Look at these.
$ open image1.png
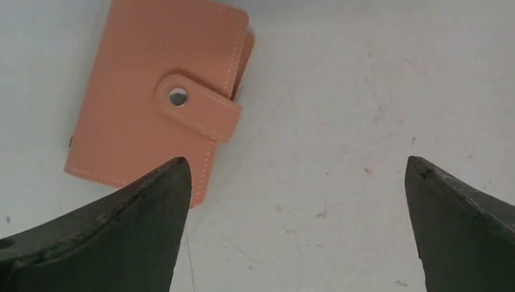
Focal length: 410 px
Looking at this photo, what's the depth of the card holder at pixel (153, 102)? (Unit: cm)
21.0

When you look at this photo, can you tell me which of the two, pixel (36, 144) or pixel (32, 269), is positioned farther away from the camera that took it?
pixel (36, 144)

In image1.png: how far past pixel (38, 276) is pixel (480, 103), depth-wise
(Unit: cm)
15.2

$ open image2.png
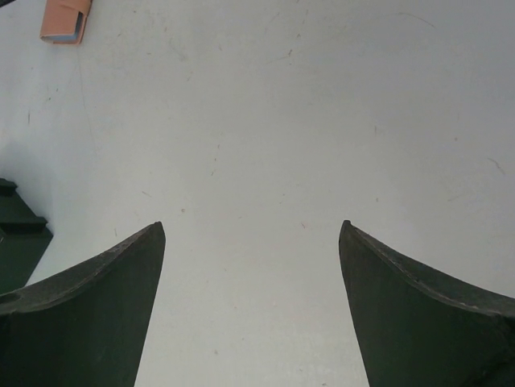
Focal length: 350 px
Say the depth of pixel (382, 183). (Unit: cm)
33.1

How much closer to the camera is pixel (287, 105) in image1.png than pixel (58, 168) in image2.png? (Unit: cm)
26.5

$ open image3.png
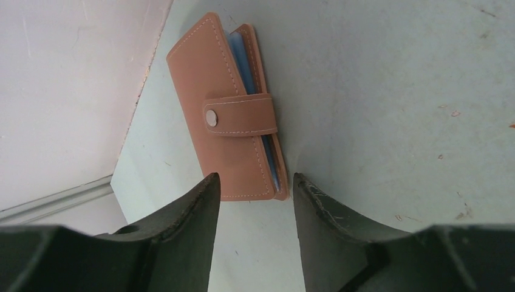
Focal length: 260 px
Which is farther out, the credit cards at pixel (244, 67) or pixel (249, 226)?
pixel (249, 226)

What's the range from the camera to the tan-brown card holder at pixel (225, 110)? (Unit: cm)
14.0

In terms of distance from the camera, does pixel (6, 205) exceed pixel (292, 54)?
Yes

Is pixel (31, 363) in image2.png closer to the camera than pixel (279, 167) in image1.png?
Yes

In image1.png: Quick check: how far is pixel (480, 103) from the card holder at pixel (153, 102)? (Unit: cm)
18.0

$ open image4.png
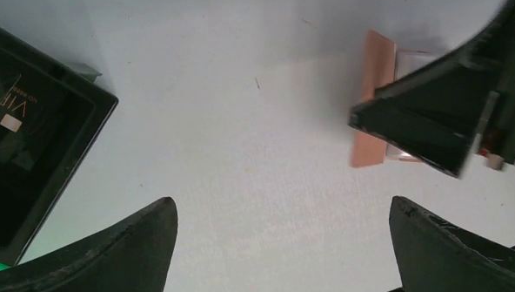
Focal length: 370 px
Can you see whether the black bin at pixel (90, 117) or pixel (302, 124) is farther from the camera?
pixel (302, 124)

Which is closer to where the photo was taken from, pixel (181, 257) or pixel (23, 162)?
pixel (23, 162)

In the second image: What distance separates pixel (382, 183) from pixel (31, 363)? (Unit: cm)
31.6

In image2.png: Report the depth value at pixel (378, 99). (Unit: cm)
33.9

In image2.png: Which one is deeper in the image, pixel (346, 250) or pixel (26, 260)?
pixel (26, 260)

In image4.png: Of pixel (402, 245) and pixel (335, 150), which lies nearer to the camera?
pixel (402, 245)

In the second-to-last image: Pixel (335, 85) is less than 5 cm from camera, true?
No

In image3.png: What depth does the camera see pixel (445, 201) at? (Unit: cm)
9.7

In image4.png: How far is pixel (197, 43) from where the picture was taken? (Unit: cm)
30.6

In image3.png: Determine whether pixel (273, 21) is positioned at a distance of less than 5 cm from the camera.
No

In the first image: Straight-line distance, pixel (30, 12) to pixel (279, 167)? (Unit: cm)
16.0

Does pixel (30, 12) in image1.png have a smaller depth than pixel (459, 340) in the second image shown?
No

